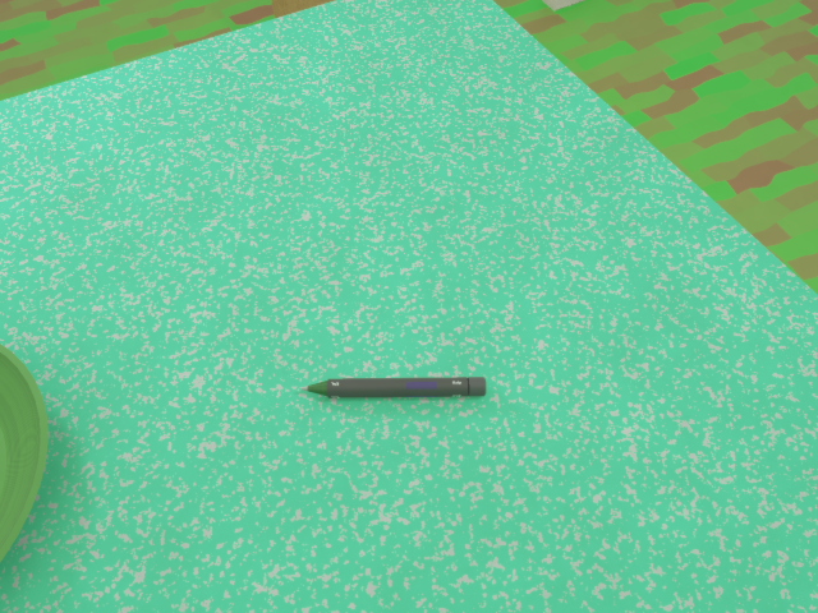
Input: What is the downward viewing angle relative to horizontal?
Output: 53°
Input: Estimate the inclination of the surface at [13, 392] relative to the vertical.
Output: 55°
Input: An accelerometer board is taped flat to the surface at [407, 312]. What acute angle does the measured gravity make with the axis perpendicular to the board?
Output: 0°
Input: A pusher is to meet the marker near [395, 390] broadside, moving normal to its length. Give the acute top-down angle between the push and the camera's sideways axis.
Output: 89°
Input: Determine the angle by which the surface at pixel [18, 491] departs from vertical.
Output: 55°
